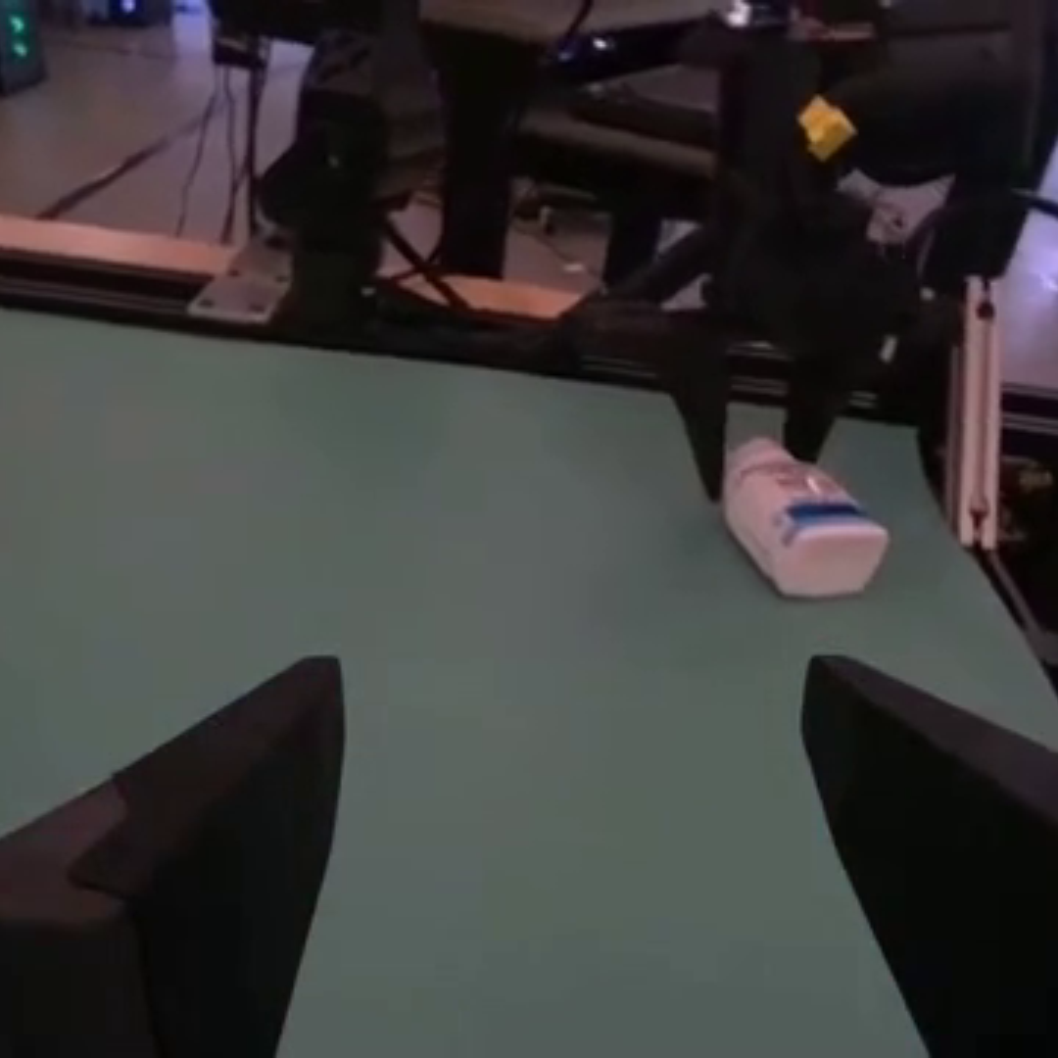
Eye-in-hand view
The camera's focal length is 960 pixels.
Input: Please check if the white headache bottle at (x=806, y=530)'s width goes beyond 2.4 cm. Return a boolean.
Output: true
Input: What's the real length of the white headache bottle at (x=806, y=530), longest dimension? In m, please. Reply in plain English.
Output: In real life, the white headache bottle at (x=806, y=530) is about 0.087 m long.
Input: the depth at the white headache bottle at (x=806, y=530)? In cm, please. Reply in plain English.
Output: The white headache bottle at (x=806, y=530) has a depth from the camera of 42.0 cm.
